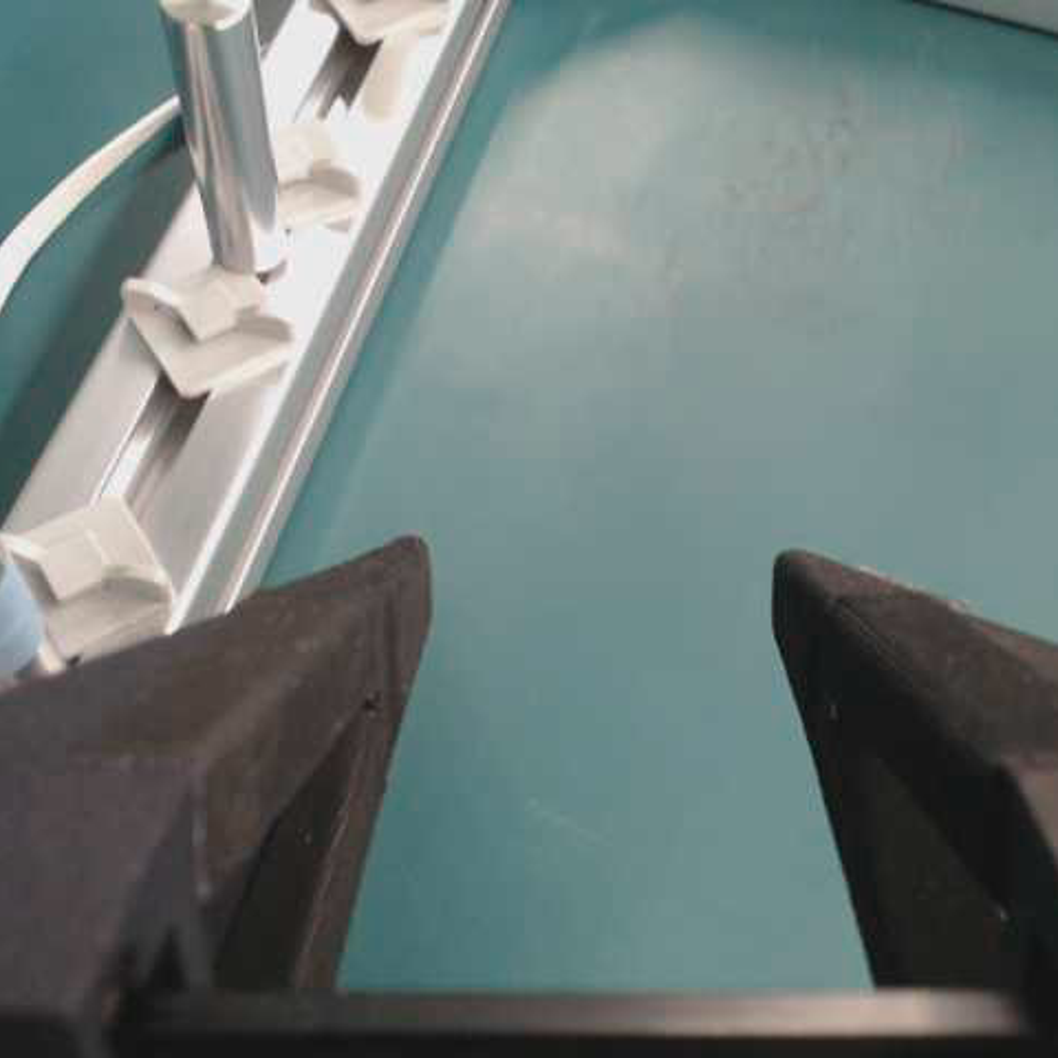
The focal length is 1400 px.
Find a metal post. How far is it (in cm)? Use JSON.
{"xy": [214, 49], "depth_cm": 18.4}
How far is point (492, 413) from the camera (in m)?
0.25
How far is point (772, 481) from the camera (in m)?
0.25
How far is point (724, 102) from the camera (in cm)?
29.9
